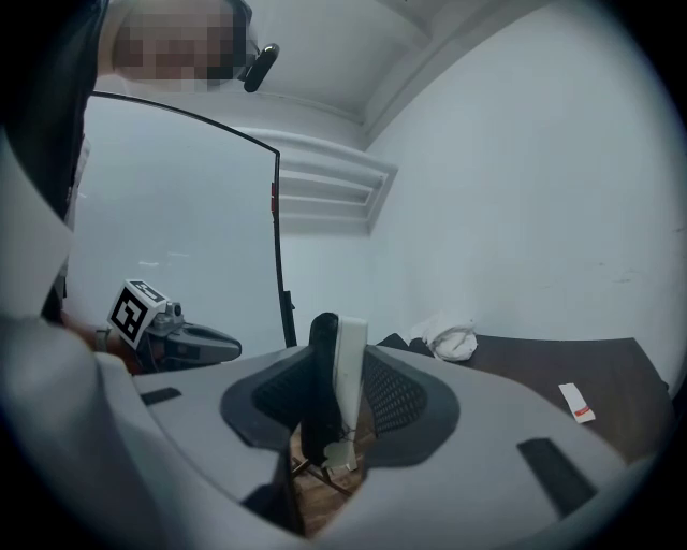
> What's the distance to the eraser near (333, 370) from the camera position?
The depth of the eraser near (333, 370) is 10.0 cm.
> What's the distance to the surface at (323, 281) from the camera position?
The depth of the surface at (323, 281) is 134.4 cm.
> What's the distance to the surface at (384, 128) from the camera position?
The depth of the surface at (384, 128) is 122.3 cm.
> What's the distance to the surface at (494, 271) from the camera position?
The depth of the surface at (494, 271) is 65.5 cm.
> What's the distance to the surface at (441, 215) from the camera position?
The depth of the surface at (441, 215) is 90.5 cm.
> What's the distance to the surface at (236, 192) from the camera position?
The depth of the surface at (236, 192) is 42.6 cm.
